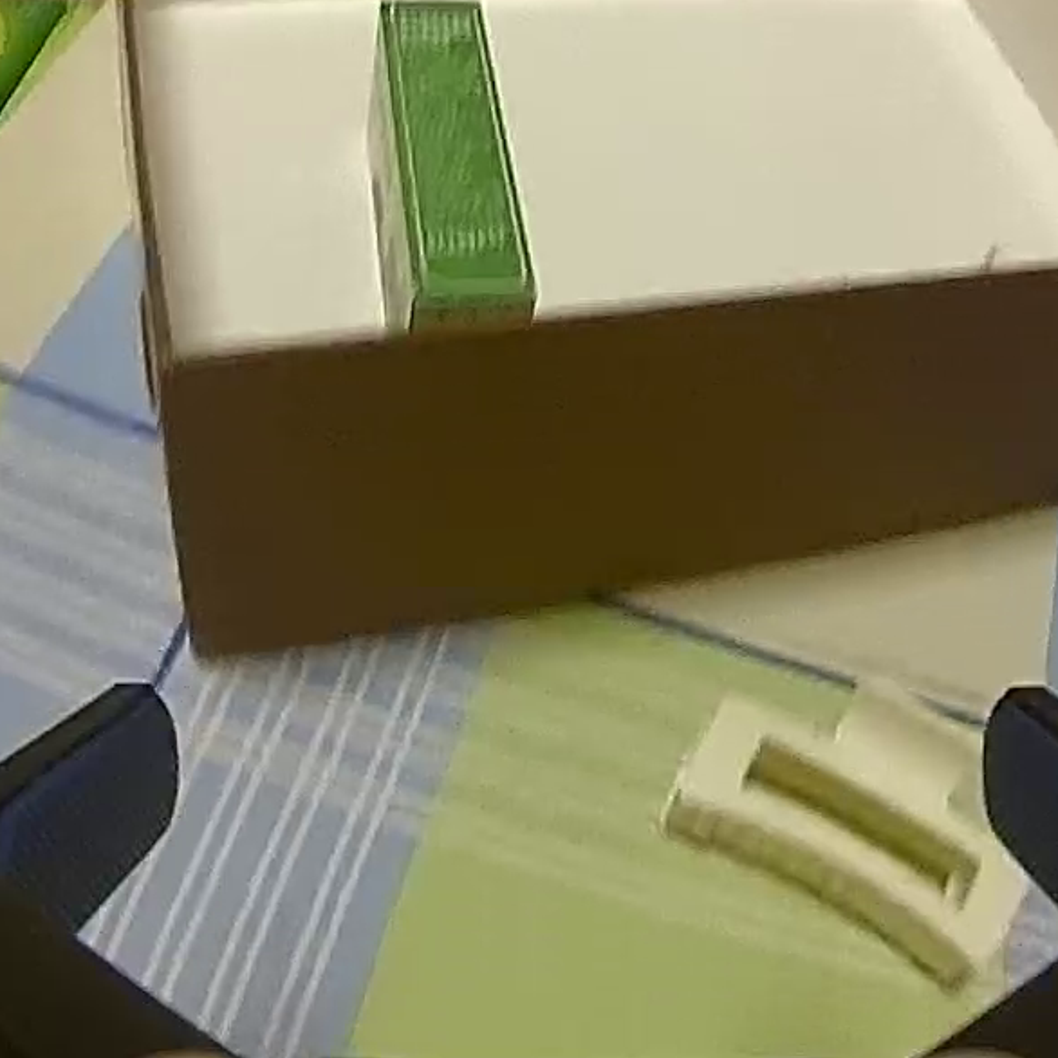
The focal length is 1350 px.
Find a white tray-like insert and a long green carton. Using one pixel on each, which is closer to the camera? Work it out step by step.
White tray-like insert: pixel (847, 829), depth ≈ 30.4 cm
Long green carton: pixel (454, 188), depth ≈ 34.0 cm
Compare the depths: 30.4 < 34.0
Answer: white tray-like insert
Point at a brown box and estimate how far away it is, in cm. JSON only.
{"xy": [766, 477], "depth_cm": 31.3}
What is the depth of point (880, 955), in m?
0.30
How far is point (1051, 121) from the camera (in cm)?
49.5
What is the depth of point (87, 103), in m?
0.41
